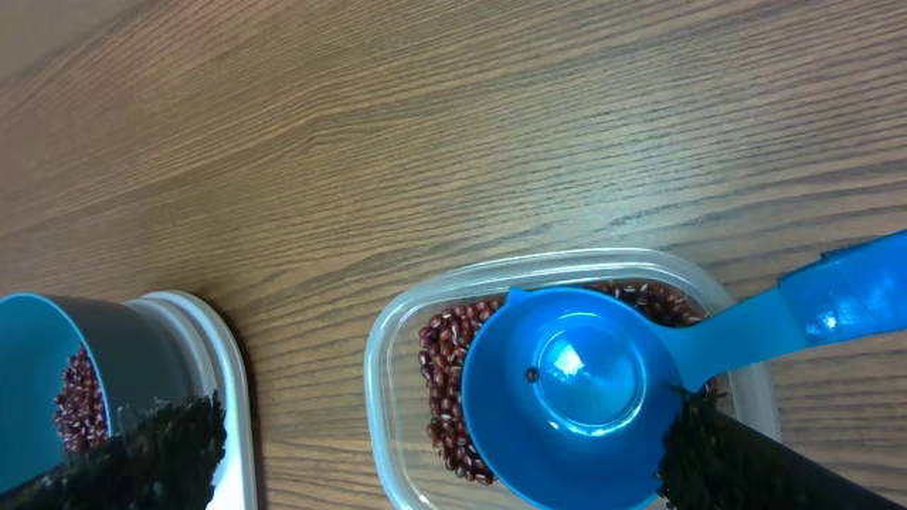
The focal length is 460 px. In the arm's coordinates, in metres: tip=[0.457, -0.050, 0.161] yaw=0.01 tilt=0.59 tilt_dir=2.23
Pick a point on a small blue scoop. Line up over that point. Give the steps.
Small blue scoop: pixel (569, 429)
Going straight down, the gripper lands at: (548, 340)
Offset right in the picture ≈ 0.009 m
Offset up in the picture ≈ -0.038 m
Picture right, in the arm's axes = (cos(yaw), sin(yaw)) = (cos(0.01), sin(0.01)) = (1.000, 0.010)
Picture up, in the arm's axes = (-sin(yaw), cos(yaw)) = (-0.010, 1.000)
Move = offset right * picture right + offset up * picture up = 0.009 * (1.000, 0.010) + (-0.038) * (-0.010, 1.000) = (0.009, -0.038) m
Goal = tip + move = (0.457, -0.050) + (0.009, -0.038) = (0.466, -0.088) m
Length of the move = sqrt(0.009^2 + (-0.038)^2) = 0.039 m
Already lined up (within 0.02 m)? 0.039 >= 0.02, so no
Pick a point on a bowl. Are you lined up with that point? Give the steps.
Bowl: pixel (394, 398)
Going straight down, the gripper lands at: (548, 340)
Offset right in the picture ≈ -0.070 m
Offset up in the picture ≈ -0.031 m
Picture right, in the arm's axes = (cos(yaw), sin(yaw)) = (cos(0.01), sin(0.01)) = (1.000, 0.010)
Picture up, in the arm's axes = (-sin(yaw), cos(yaw)) = (-0.010, 1.000)
Move = offset right * picture right + offset up * picture up = -0.070 * (1.000, 0.010) + (-0.031) * (-0.010, 1.000) = (-0.070, -0.032) m
Goal = tip + move = (0.457, -0.050) + (-0.070, -0.032) = (0.387, -0.082) m
Length of the move = sqrt((-0.070)^2 + (-0.032)^2) = 0.077 m
Lined up (within 0.02 m)? 0.077 >= 0.02, so no
